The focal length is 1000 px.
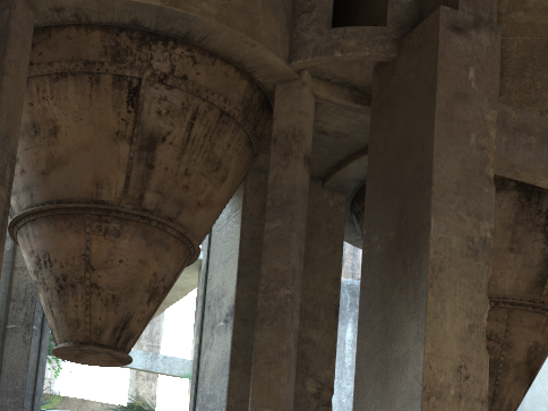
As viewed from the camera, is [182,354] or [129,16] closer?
[129,16]

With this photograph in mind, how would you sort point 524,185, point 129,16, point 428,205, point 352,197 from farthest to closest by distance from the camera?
point 352,197 → point 524,185 → point 129,16 → point 428,205

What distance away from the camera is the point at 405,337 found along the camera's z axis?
831cm

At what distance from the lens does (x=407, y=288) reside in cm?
850

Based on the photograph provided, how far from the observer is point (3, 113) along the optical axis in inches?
340

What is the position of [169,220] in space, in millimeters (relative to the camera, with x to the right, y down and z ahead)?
(-1014, 138, 9806)

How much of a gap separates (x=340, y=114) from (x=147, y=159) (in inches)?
92.8

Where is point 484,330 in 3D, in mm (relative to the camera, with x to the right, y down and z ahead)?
(1723, 1021, 8324)

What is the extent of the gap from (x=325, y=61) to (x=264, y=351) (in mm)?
2765

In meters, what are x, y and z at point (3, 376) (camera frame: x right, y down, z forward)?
(-3.35, 2.07, 12.04)

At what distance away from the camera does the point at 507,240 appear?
37.0ft

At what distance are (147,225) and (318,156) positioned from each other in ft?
9.42

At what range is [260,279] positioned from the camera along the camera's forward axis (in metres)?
9.44

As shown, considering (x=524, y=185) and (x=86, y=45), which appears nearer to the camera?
(x=86, y=45)

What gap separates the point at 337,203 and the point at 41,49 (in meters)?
4.34

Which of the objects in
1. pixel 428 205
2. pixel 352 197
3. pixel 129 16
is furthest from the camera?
pixel 352 197

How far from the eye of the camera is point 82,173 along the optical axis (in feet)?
31.2

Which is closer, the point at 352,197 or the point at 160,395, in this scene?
the point at 352,197

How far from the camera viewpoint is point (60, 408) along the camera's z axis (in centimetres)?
5181

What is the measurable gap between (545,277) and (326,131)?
290 cm

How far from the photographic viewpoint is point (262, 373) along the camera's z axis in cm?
906

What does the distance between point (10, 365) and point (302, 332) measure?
145 inches

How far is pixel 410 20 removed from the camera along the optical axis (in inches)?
388
